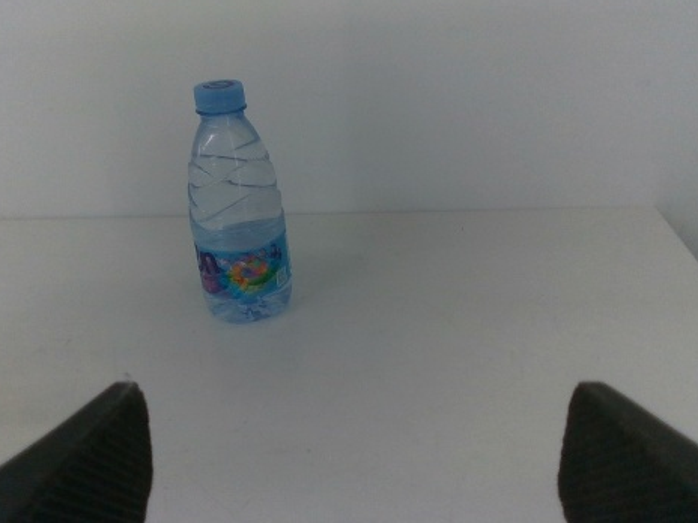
State the distance between the gripper fingertips and the bottle @ x=238, y=227. ~34.1 centimetres.
